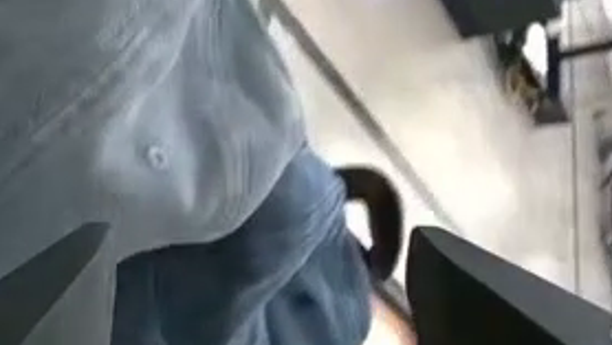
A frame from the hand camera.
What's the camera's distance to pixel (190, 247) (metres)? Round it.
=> 0.31
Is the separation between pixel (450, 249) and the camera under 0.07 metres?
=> no
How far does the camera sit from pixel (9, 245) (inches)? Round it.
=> 8
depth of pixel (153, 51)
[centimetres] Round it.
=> 19
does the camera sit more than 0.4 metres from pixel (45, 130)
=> no
